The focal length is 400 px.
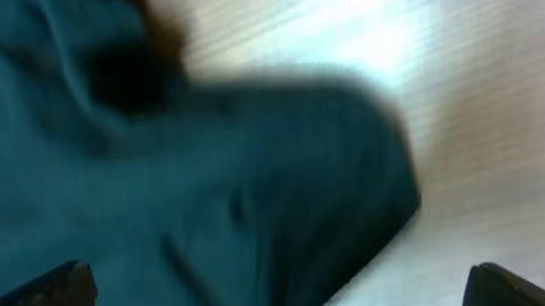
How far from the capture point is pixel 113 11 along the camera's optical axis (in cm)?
19.9

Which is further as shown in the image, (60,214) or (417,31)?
(60,214)

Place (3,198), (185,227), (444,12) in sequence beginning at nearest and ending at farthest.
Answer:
(444,12) → (185,227) → (3,198)

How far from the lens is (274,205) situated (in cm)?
18.4

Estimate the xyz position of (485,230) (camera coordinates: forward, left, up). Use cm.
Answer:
(16.2, -8.7, -3.2)

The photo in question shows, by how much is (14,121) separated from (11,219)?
60 mm

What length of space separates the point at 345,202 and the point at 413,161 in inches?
1.34

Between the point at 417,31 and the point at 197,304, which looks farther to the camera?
the point at 197,304

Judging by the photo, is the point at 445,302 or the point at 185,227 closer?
the point at 445,302

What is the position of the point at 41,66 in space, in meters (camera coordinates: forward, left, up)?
(0.221, 0.128, 0.048)

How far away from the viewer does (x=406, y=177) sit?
0.168 metres

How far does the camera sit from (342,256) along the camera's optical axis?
18.2 centimetres

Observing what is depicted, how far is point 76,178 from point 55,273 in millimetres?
141

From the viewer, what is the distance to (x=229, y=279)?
197 millimetres

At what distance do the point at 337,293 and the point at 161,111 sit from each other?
12.2cm

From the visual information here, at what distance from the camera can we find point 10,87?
22.2 centimetres

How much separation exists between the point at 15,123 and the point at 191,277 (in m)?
0.131

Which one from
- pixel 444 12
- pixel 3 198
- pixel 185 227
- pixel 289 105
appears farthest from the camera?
pixel 3 198

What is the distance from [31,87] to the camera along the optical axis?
0.218 m

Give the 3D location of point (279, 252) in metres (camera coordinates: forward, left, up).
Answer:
(0.186, -0.004, -0.046)

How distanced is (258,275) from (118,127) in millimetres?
102

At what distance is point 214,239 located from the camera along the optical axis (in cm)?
19.8

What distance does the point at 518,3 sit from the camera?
0.483 feet
